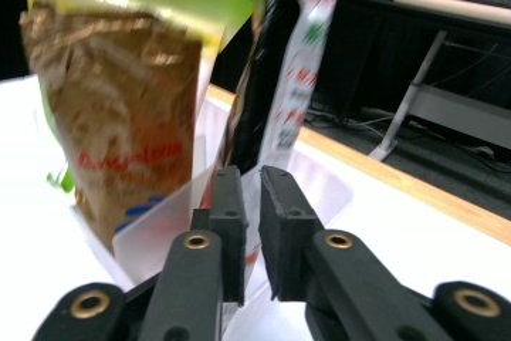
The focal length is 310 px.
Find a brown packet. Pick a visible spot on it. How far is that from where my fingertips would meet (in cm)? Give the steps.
Where the fingertips would meet: pixel (247, 194), depth ≈ 11.2 cm
Brown packet: pixel (114, 61), depth ≈ 14.2 cm
Ahead = object depth − fingertip depth = 14.2 − 11.2 = 3.0 cm
Right of the fingertips ≈ -5.9 cm
Down from the fingertips ≈ -5.9 cm
Distance = √(ahead² + right² + down²) = √(3.0² + (-5.9)² + (-5.9)²) = 8.9 cm
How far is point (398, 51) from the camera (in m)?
1.696
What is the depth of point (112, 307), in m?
0.054
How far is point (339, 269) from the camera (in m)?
0.061
